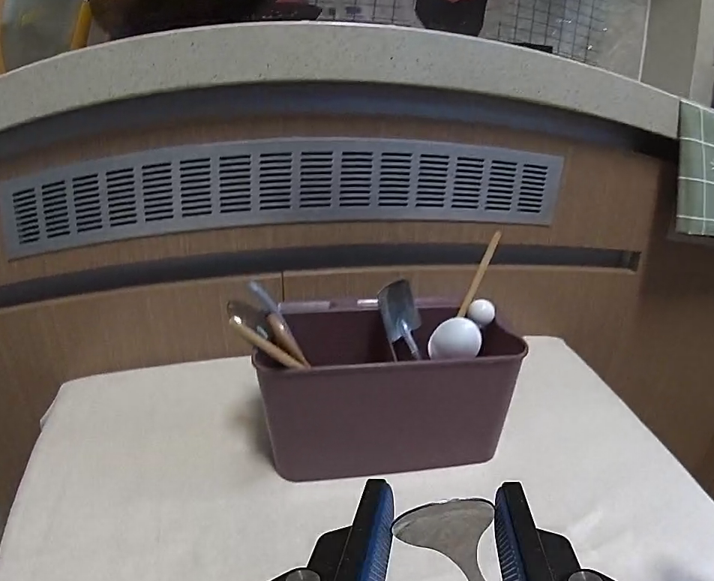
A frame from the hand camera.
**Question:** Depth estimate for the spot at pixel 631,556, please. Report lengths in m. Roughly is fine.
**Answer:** The depth is 0.24 meters.

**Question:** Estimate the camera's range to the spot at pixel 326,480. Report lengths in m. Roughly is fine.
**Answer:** Looks like 0.33 meters.

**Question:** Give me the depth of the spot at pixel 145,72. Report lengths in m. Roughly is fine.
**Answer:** Around 0.33 meters.

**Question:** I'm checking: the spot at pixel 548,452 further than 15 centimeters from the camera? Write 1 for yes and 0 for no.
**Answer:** 1

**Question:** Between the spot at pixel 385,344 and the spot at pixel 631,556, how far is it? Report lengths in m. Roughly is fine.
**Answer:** Just about 0.25 meters.

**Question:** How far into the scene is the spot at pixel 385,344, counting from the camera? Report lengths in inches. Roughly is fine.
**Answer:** 14 inches, roughly.

